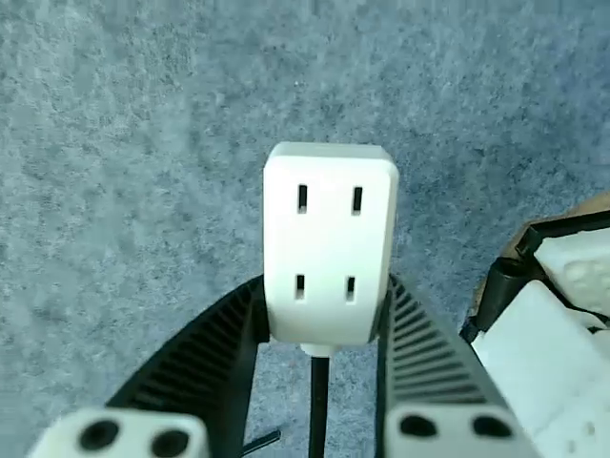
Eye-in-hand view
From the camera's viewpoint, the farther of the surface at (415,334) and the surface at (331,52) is the surface at (331,52).
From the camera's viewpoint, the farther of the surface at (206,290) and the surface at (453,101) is the surface at (206,290).
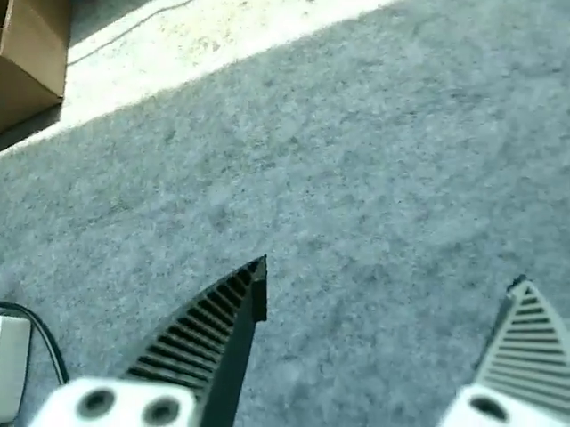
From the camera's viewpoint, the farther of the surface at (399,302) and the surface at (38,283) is the surface at (38,283).
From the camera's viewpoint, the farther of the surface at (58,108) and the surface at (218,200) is the surface at (58,108).
